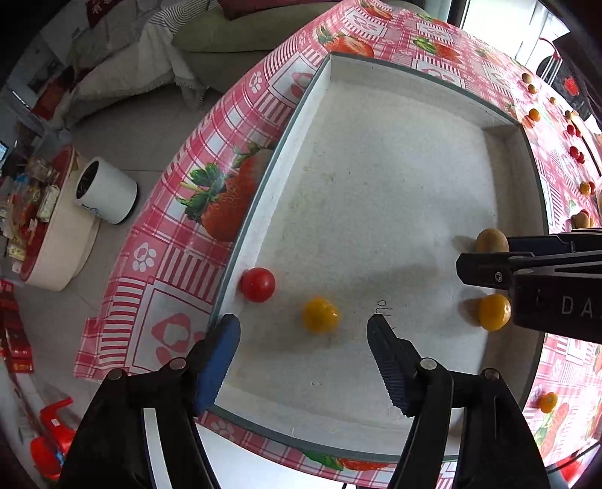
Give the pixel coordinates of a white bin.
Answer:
(105,192)

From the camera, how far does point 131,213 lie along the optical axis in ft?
2.780

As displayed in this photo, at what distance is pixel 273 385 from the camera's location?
12.8 cm

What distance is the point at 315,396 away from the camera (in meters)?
0.123

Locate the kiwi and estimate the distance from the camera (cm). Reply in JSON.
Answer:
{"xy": [491, 240], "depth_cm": 11.5}

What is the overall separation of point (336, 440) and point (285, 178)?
17.1cm

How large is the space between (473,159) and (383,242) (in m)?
0.127

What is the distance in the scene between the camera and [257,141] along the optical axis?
6.36 inches

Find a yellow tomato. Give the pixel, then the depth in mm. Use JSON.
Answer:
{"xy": [320, 315], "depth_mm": 122}

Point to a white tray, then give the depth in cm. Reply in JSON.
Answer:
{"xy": [376, 188], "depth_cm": 15.2}

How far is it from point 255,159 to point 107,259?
1088 millimetres

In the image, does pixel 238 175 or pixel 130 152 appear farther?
pixel 130 152

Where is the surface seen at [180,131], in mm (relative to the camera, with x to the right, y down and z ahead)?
(-627, -640, 935)

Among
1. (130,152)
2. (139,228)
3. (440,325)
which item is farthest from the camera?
(130,152)

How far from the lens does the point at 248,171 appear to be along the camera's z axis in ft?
0.521

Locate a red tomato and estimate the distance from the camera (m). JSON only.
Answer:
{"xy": [257, 284], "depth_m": 0.127}

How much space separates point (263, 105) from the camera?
15.9cm

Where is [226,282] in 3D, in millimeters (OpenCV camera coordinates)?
(-40, 13, 115)

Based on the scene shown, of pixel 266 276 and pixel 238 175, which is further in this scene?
pixel 238 175

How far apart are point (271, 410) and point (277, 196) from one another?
0.455 feet

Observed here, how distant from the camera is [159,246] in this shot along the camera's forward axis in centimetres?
12.5

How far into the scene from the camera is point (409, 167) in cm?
15.3
